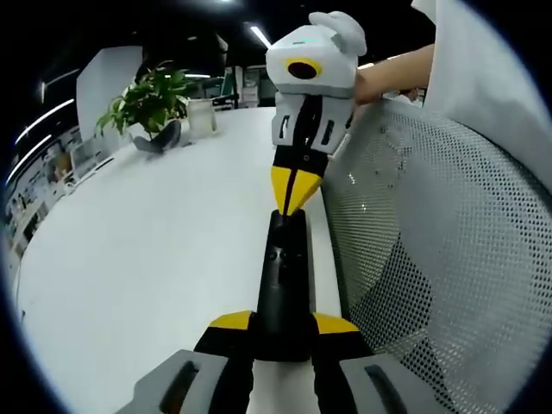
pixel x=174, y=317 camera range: 12 cm
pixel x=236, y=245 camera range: 18 cm
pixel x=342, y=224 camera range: 23 cm
